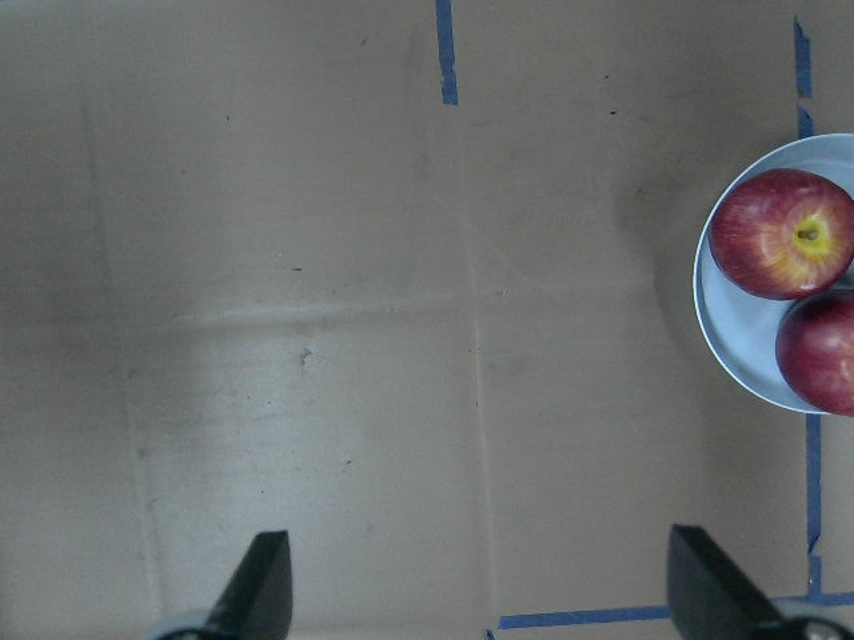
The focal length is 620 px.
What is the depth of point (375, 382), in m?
0.435
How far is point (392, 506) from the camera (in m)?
0.442
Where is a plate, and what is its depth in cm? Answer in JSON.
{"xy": [739, 323], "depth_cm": 41.5}
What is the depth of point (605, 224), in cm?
42.1
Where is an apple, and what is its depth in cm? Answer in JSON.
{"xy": [781, 232], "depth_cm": 35.0}
